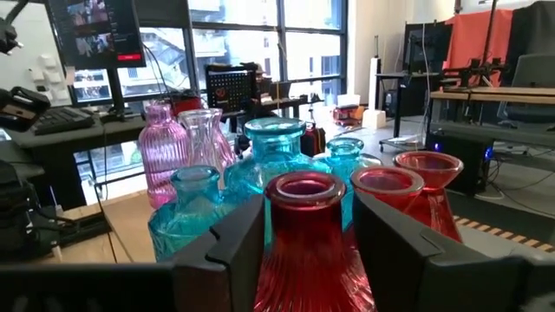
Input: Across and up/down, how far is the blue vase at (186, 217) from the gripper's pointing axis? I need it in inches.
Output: 2.7 inches to the left; 1.4 inches down
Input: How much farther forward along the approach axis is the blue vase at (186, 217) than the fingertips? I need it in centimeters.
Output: 4.8 centimeters
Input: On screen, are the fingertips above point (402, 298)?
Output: yes
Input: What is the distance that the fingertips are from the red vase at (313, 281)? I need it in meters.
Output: 0.027 meters
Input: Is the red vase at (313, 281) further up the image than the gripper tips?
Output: no
